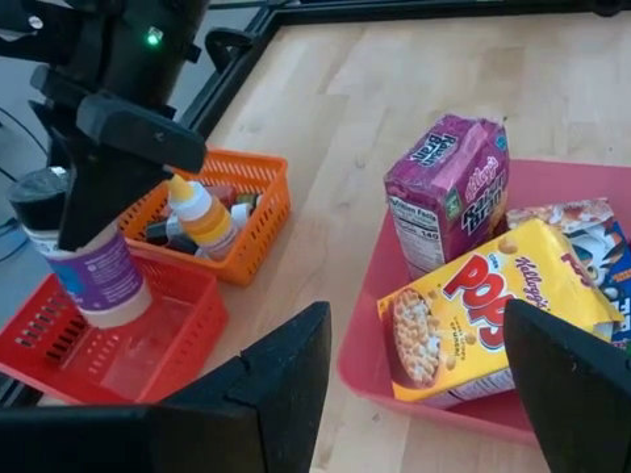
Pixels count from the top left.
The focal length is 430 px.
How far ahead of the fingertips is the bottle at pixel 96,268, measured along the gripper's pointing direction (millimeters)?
146 mm

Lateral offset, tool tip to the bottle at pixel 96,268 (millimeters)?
Left by 186 mm

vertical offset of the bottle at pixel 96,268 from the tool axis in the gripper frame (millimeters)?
Down by 51 mm

